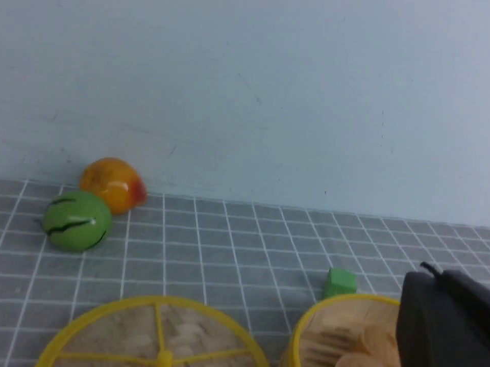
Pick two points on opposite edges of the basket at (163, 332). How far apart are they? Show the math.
Actual size: about 18.2 cm
Edges: (60, 331), (246, 331)
Size in the image = 246 - 60 = 186 px
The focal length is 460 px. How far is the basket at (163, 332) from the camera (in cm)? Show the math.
Depth = focal length * actual size / size in the image = 460 * 18.2 / 186 = 45.0 cm
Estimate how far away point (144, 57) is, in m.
0.597
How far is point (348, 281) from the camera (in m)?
0.584
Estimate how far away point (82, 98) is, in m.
0.614
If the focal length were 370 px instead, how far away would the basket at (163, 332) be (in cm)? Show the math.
Depth = focal length * actual size / size in the image = 370 * 18.2 / 186 = 36.2 cm
